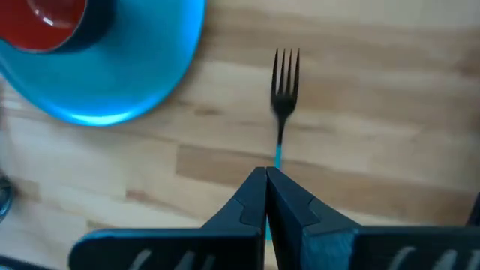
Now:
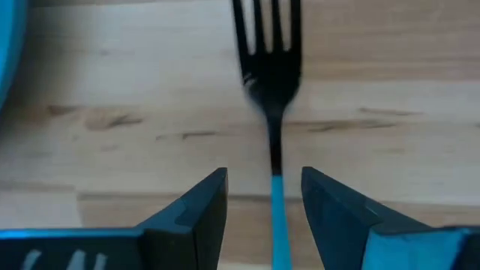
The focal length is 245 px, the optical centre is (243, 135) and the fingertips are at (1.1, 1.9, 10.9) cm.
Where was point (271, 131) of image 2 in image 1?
[280, 127]
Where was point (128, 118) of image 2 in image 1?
[215, 112]
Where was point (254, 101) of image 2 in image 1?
[274, 113]
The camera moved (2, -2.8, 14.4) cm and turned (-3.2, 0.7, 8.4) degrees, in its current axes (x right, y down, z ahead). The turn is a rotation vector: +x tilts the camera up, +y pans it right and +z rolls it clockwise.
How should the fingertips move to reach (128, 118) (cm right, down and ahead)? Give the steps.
In image 1: (215, 112)
Lens distortion: small
With the camera's turn undone = (215, 112) rotated by (3.2, -0.7, -8.4) degrees = (208, 103)
Parallax in x = 208 - 128 = 80 px
Pixels from centre = 208 - 243 = -35 px
Depth = (focal length * move right - pixels from centre * move ahead) / parallax = (245 * 2 - (-35) * 14.4) / 80 = (490 - (-504)) / 80 = 994 / 80 = 12.4 cm
Right of the camera = (x - centre x) * depth / focal length = (128 - 243) * 12.4 / 245 = -5.8 cm
Down from the camera = (y - centre y) * depth / focal length = (118 - 135) * 12.4 / 245 = -0.9 cm
Offset = (right, down, depth) - fingertips = (-5.8, -0.9, 12.4) - (1.1, 1.9, 10.9) = (-6.9, -2.8, 1.5) cm
Between the fingers? no
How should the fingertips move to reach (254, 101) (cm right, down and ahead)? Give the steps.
In image 1: (274, 113)
Lens distortion: small
With the camera's turn undone = (274, 113) rotated by (3.2, -0.7, -8.4) degrees = (267, 95)
Parallax in x = 267 - 254 = 13 px
Pixels from centre = 267 - 243 = 24 px
Depth = (focal length * move right - pixels from centre * move ahead) / parallax = (245 * 2 - 24 * 14.4) / 13 = (490 - 345.6) / 13 = 144.4 / 13 = 11.1 cm
Right of the camera = (x - centre x) * depth / focal length = (254 - 243) * 11.1 / 245 = 0.5 cm
Down from the camera = (y - centre y) * depth / focal length = (101 - 135) * 11.1 / 245 = -1.5 cm
Offset = (right, down, depth) - fingertips = (0.5, -1.5, 11.1) - (1.1, 1.9, 10.9) = (-0.6, -3.4, 0.2) cm
Between the fingers? no
